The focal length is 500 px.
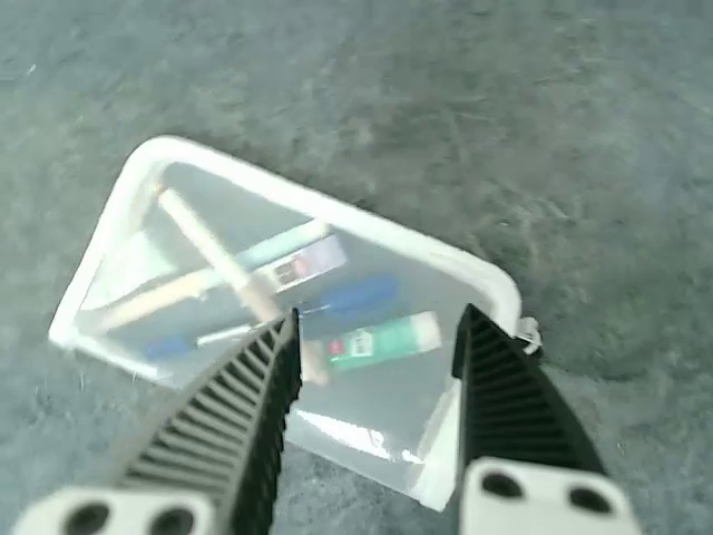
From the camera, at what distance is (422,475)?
0.884 ft

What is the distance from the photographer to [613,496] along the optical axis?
0.232 ft

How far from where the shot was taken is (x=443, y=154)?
0.894ft

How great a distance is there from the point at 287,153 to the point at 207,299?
90mm

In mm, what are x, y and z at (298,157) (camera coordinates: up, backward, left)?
(61, -273, 31)

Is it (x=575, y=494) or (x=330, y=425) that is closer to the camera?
(x=575, y=494)

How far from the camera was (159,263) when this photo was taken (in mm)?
272

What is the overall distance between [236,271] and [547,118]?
187 mm

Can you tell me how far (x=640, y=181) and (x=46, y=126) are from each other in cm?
32.3

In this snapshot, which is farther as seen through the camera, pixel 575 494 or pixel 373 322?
pixel 373 322

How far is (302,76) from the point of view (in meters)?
0.275

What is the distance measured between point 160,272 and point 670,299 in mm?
274

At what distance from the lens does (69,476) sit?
0.886 feet

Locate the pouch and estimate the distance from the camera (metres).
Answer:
[110,223], 0.268 metres

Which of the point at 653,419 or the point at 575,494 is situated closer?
the point at 575,494

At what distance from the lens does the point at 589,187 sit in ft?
0.892

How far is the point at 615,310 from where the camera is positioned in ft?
0.889

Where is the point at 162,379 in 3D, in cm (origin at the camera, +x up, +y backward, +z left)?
(-5.9, -27.1, 10.4)
